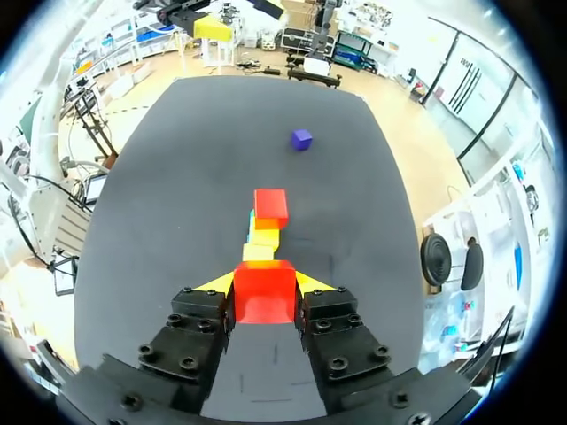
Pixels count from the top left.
What's the z-distance of the red cube at column 264, row 293 from the camera? Answer in a sentence.

The distance between the lens and the red cube at column 264, row 293 is 3.2 in.

What's the depth to the spot at column 310, row 120? Answer in a sentence.

The camera's distance to the spot at column 310, row 120 comes out to 16.5 in.

What's the camera's distance to the spot at column 287, row 232? Answer in a sentence.

The spot at column 287, row 232 lies at roughly 11.3 in from the camera.

What's the z-distance of the spot at column 286, row 285 from the camera? Answer in a sentence.

In camera coordinates, the spot at column 286, row 285 has a depth of 3.3 in.

Estimate the depth separation of the spot at column 314, row 100 relative to the spot at column 268, row 234. Answer in a sentence.

Compared with the spot at column 268, row 234, the spot at column 314, row 100 is farther from the lens by 11.2 in.

If I'm looking through this camera, how far away is the spot at column 263, row 62? Answer in a sentence.

Relative to the camera, the spot at column 263, row 62 sits at a depth of 91.9 in.

How far does the camera sit from the spot at column 120, row 189? Answer in a sentence.

The distance between the lens and the spot at column 120, row 189 is 11.3 in.

Roughly how far is the spot at column 314, row 100 from the red cube at column 264, row 293 in the actual scene? Answer in a sentence.

Measured in 3D, the distance from the spot at column 314, row 100 to the red cube at column 264, row 293 is 21.2 in.

